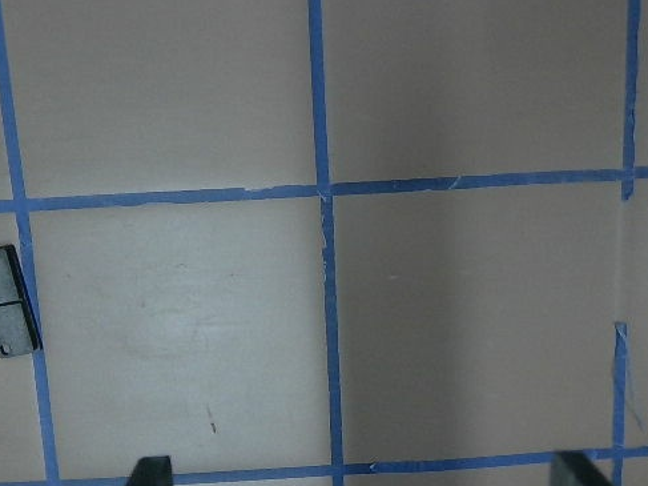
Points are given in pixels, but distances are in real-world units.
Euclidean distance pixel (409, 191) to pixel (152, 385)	26.3 centimetres.
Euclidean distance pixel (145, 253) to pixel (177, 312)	5.4 centimetres.
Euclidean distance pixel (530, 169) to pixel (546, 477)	26.4 centimetres.
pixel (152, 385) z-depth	50.6 centimetres.
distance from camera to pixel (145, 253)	48.9 centimetres.
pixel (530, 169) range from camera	49.2 centimetres.
